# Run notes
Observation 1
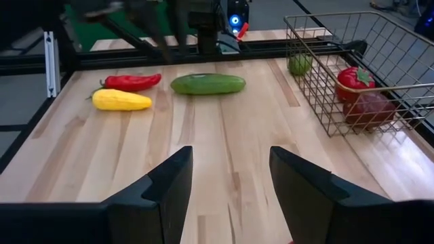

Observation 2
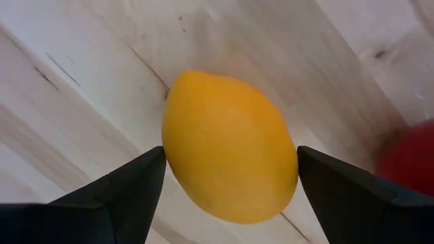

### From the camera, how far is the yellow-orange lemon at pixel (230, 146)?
8.9 centimeters

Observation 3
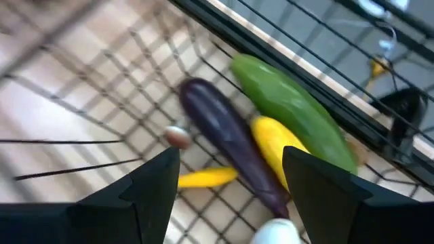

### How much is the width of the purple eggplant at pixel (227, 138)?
3.2 centimeters

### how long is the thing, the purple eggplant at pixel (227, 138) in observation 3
14.9 centimeters

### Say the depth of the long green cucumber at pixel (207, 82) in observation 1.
47.2 centimeters

